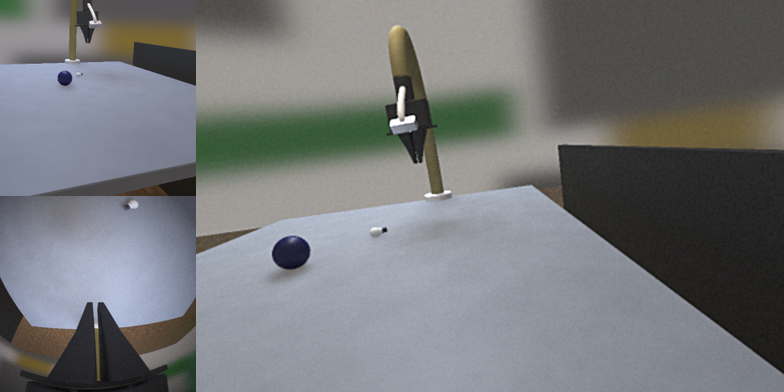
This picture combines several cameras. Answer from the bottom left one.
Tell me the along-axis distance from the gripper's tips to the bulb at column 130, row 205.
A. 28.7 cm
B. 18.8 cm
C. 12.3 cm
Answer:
C
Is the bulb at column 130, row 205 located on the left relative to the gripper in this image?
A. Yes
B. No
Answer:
B
